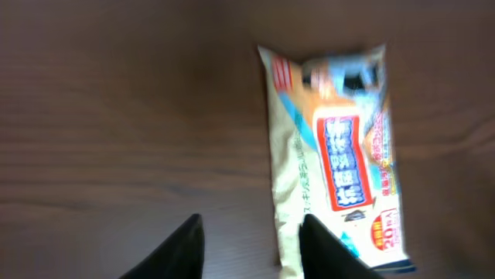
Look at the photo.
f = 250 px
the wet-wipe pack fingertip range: 0.138 meters.
